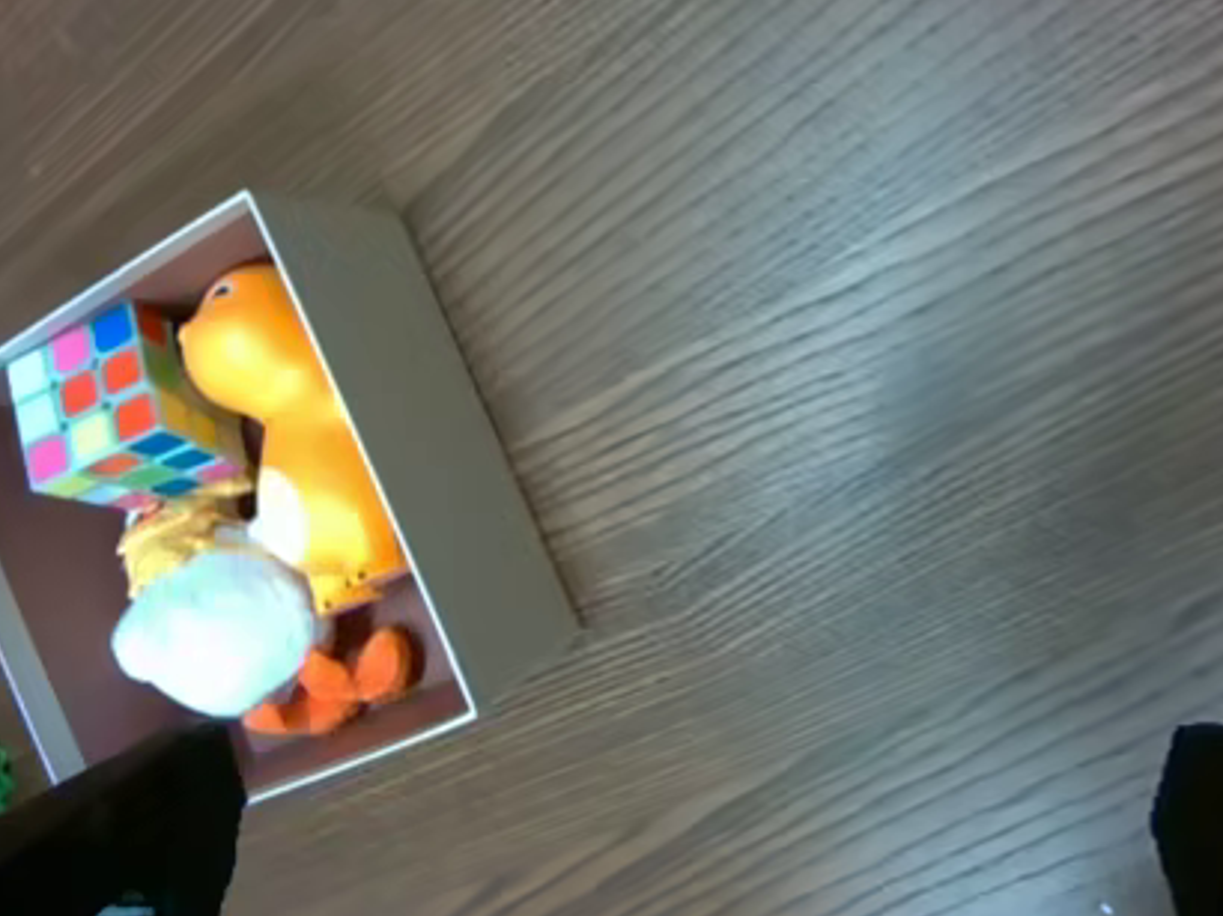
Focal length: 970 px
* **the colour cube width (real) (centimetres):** 6.9
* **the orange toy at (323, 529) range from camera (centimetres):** 34.9
